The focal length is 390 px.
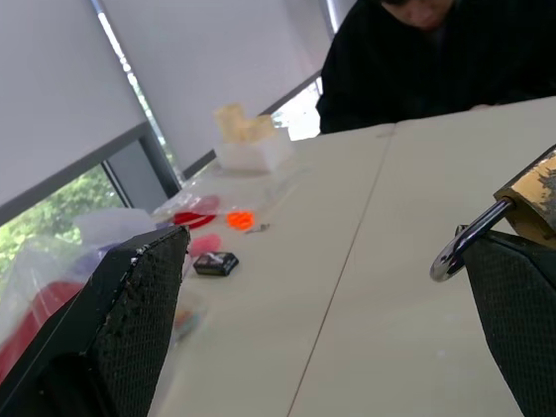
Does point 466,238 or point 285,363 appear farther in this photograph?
point 285,363

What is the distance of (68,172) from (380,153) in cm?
59.4

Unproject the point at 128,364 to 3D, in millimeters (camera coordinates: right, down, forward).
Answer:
(-26, 27, 68)

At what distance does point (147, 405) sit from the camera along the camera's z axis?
7.4cm

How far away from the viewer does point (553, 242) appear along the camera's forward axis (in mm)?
90

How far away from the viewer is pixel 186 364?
12.88 inches

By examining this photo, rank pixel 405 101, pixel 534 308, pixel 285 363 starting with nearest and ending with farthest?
pixel 534 308
pixel 285 363
pixel 405 101

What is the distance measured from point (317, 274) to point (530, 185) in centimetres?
30.1

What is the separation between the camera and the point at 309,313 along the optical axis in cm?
34.0

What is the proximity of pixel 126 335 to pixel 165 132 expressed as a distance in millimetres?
959

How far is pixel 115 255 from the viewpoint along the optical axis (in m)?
0.08

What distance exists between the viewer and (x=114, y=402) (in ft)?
0.21

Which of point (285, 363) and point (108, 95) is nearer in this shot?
point (285, 363)

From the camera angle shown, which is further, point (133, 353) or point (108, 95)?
point (108, 95)

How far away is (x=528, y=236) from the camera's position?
0.10 metres

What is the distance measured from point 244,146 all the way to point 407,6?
0.43 metres

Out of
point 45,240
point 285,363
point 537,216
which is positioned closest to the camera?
point 537,216

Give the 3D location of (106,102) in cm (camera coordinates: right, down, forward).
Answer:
(-37.3, -23.1, 85.3)

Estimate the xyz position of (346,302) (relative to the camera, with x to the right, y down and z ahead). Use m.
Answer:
(0.060, 0.082, 0.339)

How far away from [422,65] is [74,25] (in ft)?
2.38

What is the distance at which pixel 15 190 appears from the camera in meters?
0.69

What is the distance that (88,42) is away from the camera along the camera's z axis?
824 mm

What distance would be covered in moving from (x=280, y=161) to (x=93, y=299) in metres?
0.62
